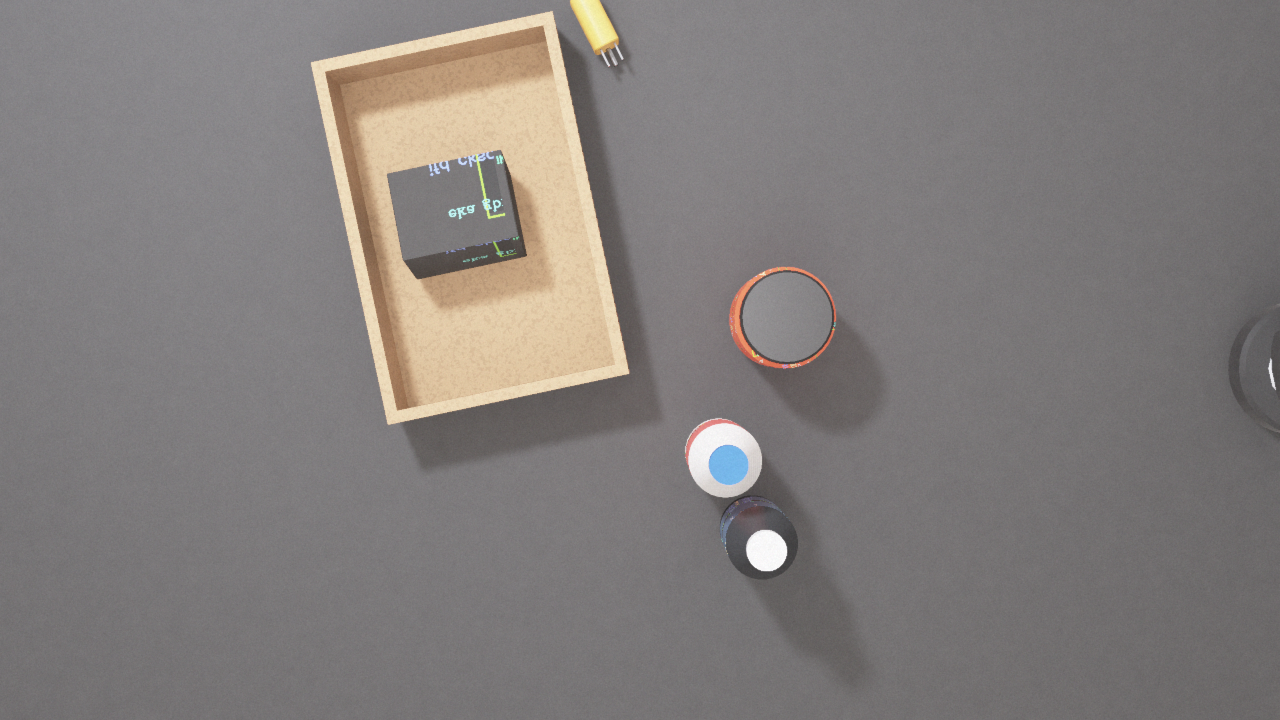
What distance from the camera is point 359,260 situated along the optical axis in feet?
4.687

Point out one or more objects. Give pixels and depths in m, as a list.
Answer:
- box (456, 214): 1.425 m

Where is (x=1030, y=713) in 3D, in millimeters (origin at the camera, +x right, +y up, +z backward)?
(334, -302, -1506)

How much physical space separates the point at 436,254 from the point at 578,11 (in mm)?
239

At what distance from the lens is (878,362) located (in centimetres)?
150.4

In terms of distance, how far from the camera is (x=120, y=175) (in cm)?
150.3

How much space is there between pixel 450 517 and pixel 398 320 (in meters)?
0.174

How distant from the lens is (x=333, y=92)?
1.452 m

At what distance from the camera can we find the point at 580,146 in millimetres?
1428

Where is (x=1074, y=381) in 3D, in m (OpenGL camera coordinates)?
(0.371, -0.018, -1.504)

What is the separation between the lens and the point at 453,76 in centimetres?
150.0

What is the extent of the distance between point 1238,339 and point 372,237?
0.739 metres

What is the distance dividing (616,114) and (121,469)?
0.520 metres

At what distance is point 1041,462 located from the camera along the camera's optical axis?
150.5 cm

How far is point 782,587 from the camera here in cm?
150.5
